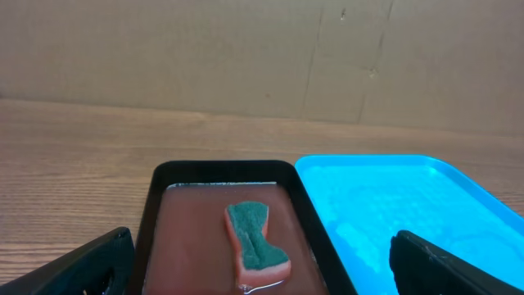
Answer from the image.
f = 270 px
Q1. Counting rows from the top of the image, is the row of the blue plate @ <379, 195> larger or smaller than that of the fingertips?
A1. smaller

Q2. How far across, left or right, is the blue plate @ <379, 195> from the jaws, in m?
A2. right 0.177 m

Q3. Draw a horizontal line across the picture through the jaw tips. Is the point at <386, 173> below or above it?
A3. above

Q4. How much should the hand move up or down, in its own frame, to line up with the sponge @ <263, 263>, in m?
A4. down 0.136 m

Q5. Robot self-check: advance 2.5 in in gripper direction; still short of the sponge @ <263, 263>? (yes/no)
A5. yes

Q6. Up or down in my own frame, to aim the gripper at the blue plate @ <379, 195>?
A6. down

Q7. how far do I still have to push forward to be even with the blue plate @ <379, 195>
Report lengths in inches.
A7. about 10.3 in

